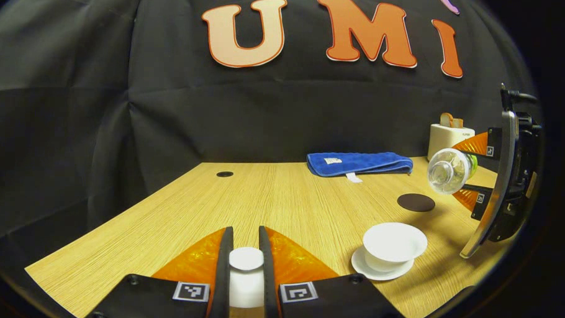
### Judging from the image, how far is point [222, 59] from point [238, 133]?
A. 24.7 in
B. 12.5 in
B. 12.5 in

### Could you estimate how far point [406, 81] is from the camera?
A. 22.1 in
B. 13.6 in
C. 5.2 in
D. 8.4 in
A. 22.1 in

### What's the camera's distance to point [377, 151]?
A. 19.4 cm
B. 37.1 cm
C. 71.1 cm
C. 71.1 cm

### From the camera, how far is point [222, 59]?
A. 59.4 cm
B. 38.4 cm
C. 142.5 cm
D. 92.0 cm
A. 59.4 cm

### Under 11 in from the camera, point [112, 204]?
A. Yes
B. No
B. No

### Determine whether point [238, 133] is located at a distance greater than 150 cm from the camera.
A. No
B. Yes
A. No

